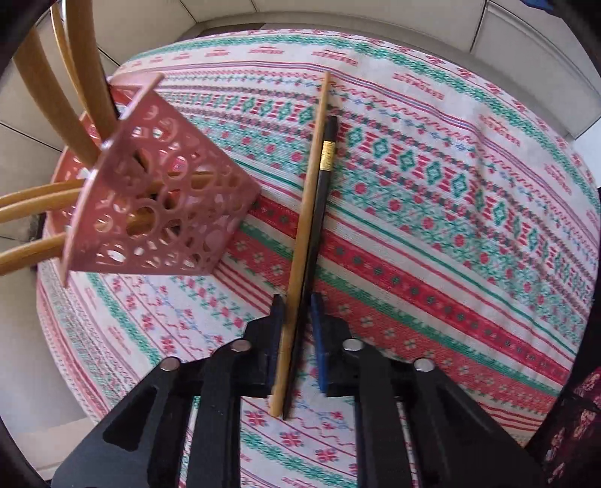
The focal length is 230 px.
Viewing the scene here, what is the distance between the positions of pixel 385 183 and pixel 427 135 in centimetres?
5.5

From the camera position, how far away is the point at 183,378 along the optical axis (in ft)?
0.201

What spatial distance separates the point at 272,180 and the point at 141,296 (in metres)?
0.157

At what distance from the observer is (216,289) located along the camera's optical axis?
157 mm

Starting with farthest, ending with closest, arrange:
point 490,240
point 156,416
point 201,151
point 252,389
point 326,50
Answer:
point 326,50, point 490,240, point 201,151, point 252,389, point 156,416

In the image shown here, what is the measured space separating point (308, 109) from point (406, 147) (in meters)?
0.081

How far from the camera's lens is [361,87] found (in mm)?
153

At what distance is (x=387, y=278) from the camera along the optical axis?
0.437 ft

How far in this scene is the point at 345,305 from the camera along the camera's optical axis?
0.447 ft

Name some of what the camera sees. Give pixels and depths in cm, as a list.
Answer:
- pink perforated holder (162, 214): 9.3 cm
- patterned tablecloth (450, 225): 12.8 cm
- wooden chopstick (305, 210): 14.2 cm

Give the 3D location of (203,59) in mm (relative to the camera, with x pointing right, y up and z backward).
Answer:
(-126, 239, -205)

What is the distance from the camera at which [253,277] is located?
0.498ft

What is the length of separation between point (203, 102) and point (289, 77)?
0.091 metres

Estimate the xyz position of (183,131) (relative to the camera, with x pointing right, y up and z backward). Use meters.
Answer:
(-0.049, 0.048, -0.079)

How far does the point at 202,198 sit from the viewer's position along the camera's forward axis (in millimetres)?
112

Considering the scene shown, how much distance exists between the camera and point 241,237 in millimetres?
157

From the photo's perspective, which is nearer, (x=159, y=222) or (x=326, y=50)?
(x=159, y=222)

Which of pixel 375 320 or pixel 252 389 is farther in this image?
pixel 375 320
